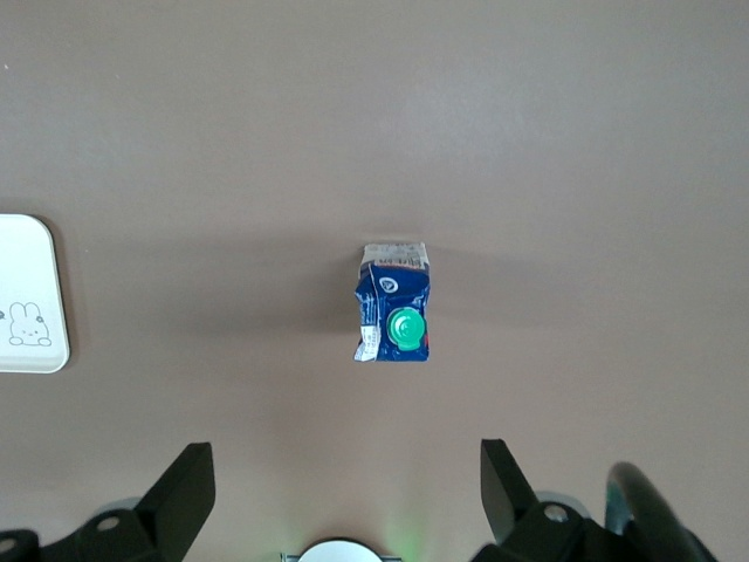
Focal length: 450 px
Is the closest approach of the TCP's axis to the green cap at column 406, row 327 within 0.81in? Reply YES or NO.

NO.

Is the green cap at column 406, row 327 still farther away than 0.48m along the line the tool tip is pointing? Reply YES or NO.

NO.

